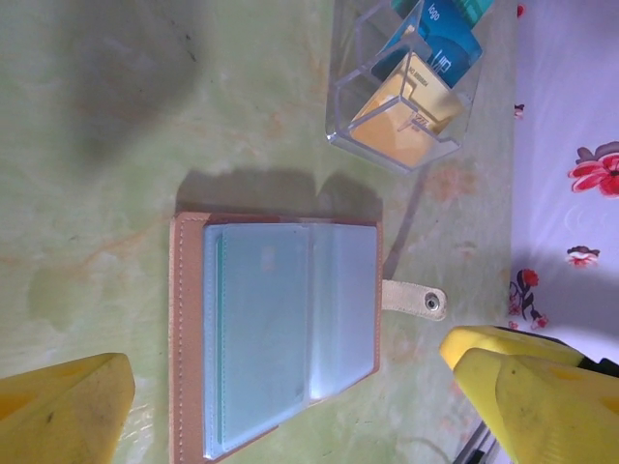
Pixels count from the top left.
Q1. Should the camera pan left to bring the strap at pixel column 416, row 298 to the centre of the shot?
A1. no

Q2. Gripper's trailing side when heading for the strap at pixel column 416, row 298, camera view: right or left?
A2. left

